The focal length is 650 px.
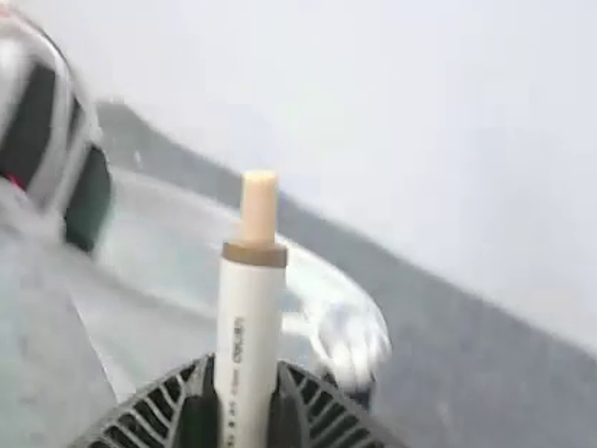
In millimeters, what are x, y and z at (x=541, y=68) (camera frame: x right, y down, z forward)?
(157, -100, 428)

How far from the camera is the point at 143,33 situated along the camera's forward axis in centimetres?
66.9

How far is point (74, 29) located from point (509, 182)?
521 mm

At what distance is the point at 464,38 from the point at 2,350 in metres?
0.374

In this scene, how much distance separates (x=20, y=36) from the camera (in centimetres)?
16.7

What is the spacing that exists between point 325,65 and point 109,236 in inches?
13.55

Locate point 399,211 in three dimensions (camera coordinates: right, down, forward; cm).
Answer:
(8.4, -1.0, 54.3)

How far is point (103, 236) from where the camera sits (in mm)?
231

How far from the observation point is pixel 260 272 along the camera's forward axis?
114mm

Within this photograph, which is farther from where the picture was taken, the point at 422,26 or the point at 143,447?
the point at 422,26

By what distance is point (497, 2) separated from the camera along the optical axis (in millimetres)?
429

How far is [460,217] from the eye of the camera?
0.504 meters

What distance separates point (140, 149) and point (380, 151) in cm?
26.0

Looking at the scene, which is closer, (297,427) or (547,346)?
(297,427)

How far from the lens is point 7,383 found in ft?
1.330

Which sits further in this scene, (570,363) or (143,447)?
(570,363)

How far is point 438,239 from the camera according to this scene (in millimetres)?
524

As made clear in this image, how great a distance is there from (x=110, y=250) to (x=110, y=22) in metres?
0.528

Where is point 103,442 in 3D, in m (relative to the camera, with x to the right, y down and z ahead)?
(-0.029, 0.033, 0.097)

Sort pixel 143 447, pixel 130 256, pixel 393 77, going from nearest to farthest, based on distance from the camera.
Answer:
pixel 143 447 → pixel 130 256 → pixel 393 77

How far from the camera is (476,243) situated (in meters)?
0.502

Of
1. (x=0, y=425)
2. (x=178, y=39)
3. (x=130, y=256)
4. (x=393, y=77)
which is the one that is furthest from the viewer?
(x=178, y=39)

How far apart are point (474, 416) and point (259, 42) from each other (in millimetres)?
355
